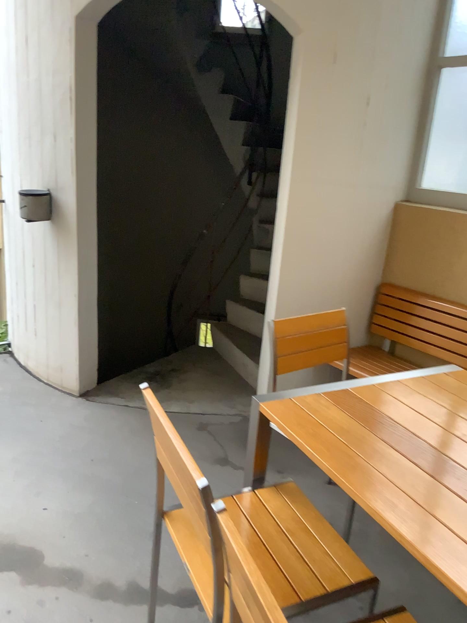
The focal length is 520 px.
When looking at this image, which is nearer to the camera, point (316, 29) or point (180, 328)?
point (316, 29)

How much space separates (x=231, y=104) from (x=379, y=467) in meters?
3.48

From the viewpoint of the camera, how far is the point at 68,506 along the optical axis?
2115mm

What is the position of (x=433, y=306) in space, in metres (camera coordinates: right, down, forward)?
(1.08, 0.01, 2.80)

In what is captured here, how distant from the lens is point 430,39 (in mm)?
2838

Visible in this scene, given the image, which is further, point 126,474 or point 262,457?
point 126,474

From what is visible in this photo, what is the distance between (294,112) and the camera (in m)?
2.53

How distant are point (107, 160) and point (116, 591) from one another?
379 cm

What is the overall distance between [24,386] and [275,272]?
1.64 m

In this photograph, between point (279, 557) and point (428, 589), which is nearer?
point (279, 557)

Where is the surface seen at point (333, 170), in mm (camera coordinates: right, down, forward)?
(523, -698, 2689)

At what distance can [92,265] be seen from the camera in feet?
9.51

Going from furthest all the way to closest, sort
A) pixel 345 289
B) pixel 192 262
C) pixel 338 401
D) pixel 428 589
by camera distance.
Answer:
pixel 192 262
pixel 345 289
pixel 428 589
pixel 338 401

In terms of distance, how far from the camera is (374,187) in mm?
2896

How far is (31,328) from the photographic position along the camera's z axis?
3225 mm

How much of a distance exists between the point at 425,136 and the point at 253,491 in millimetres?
2256

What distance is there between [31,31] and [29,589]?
252 cm

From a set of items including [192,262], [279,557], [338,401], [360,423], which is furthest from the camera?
[192,262]

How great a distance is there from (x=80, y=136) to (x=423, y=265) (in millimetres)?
1973

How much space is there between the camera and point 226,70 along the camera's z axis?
13.2 feet

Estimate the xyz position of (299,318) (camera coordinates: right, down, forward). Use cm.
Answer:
(28, 6, 215)

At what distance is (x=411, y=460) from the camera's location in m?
1.33

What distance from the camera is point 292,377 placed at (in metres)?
2.29
